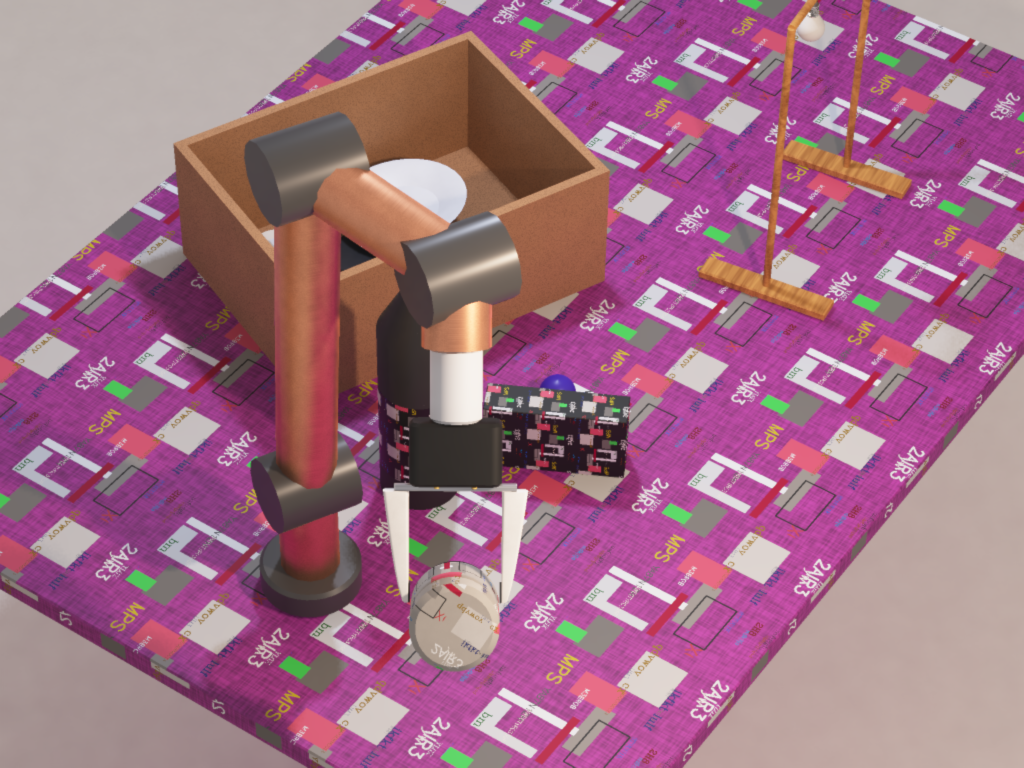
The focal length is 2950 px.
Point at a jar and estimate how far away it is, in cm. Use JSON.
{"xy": [454, 616], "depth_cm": 265.6}
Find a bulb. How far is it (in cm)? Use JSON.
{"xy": [812, 25], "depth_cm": 323.9}
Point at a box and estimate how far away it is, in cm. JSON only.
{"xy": [561, 429], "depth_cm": 319.9}
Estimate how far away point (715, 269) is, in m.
3.47
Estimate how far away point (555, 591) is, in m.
3.12
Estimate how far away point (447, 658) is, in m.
2.66
